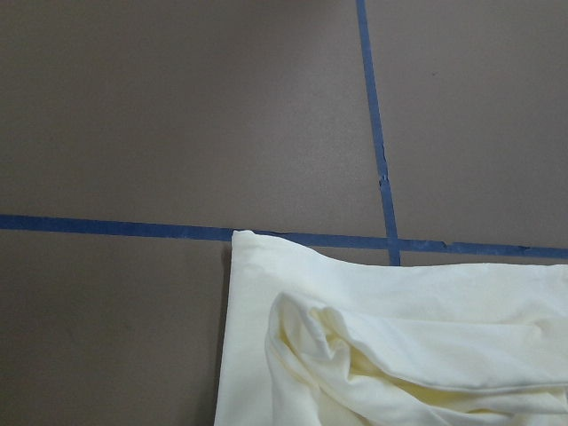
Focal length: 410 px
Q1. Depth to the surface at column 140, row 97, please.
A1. 32.9 centimeters

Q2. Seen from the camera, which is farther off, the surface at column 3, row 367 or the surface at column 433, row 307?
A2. The surface at column 433, row 307

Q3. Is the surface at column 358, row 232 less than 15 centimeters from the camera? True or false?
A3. False

